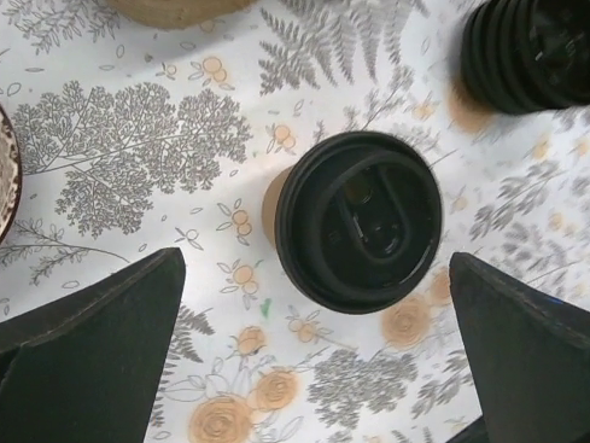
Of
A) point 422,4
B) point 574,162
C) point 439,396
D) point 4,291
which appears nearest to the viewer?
point 4,291

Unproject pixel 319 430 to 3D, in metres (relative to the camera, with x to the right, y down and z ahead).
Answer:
(0.017, 0.146, 0.334)

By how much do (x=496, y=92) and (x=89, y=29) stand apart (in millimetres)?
261

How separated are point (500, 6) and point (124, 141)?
9.91 inches

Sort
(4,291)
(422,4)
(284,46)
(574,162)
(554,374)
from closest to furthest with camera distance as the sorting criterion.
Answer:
(554,374) → (4,291) → (284,46) → (422,4) → (574,162)

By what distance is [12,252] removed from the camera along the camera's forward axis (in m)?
0.267

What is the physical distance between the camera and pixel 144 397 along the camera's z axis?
12.2cm

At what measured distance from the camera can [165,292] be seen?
0.445 feet

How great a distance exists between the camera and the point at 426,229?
0.748ft

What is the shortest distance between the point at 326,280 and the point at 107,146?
0.508 ft

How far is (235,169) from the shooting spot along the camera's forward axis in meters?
0.301

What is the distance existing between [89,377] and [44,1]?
245mm

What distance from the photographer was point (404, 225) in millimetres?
221

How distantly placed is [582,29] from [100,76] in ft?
1.038

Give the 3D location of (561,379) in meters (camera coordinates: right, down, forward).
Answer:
(0.046, 0.027, 0.080)

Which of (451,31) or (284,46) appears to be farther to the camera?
(451,31)

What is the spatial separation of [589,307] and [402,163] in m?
0.305

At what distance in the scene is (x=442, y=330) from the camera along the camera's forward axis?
0.360 m

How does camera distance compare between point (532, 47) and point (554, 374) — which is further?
point (532, 47)

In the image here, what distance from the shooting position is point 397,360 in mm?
349

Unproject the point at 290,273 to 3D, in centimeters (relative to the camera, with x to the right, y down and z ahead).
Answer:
(-0.2, 2.3, 21.8)

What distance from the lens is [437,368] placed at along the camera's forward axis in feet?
1.185

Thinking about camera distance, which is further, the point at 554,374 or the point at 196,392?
the point at 196,392
